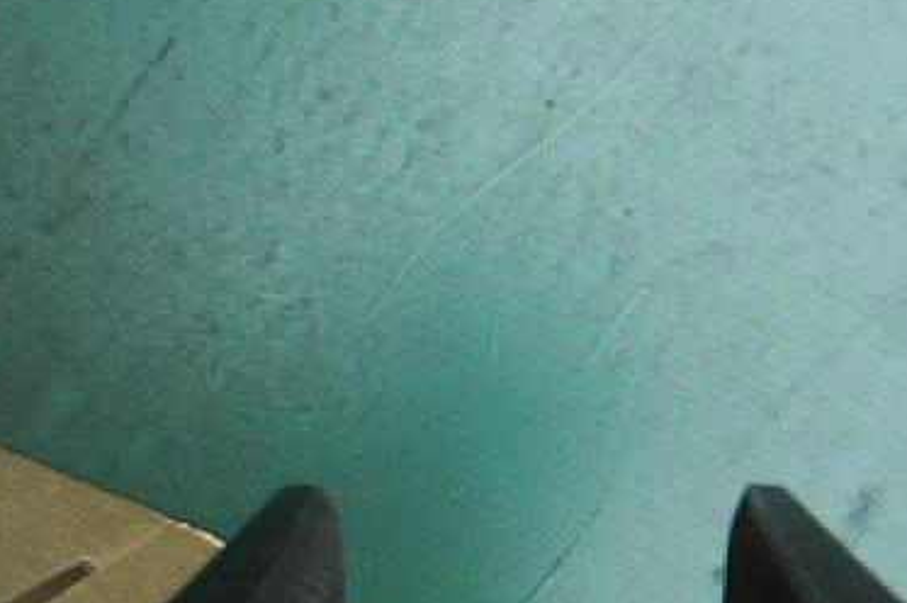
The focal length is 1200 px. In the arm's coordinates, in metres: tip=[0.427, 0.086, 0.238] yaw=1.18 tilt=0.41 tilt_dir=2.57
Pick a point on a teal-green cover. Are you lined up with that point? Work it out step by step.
Teal-green cover: at (713, 96)
Spot straight below the gripper: (464, 423)
Error right in the picture ≈ 0.056 m
Error up in the picture ≈ 0.078 m
Picture right, in the arm's axes = (cos(yaw), sin(yaw)) = (cos(1.18), sin(1.18)) = (0.381, 0.925)
Picture up, in the arm's axes = (-sin(yaw), cos(yaw)) = (-0.925, 0.381)
Move = error right × picture right + error up × picture up = 0.056 × (0.381, 0.925) + 0.078 × (-0.925, 0.381) = (-0.051, 0.082) m
Goal = tip + move = (0.427, 0.086) + (-0.051, 0.082) = (0.376, 0.168) m
Length of the move = √((-0.051)² + 0.082²) = 0.097 m
Lined up (within 0.02 m)? 0.097 ≥ 0.02, so no
